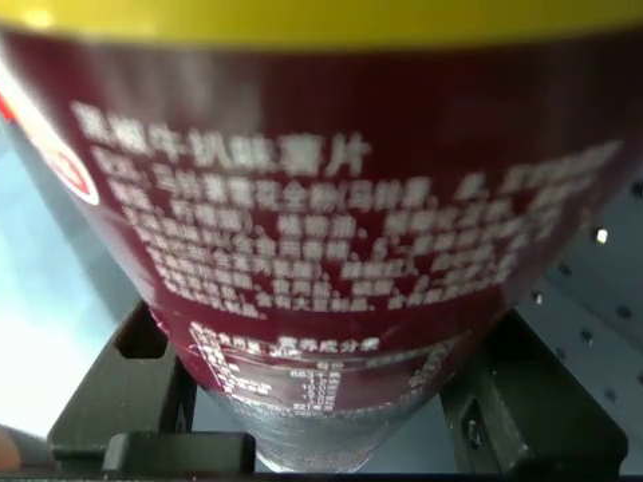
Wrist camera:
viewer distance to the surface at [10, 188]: 10.8 inches
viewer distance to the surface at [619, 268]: 5.9 inches
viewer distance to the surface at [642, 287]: 5.8 inches
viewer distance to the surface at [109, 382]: 3.0 inches
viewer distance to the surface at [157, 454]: 2.6 inches
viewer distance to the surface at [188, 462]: 2.5 inches
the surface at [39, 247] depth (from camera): 9.9 inches
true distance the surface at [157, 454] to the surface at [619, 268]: 5.8 inches
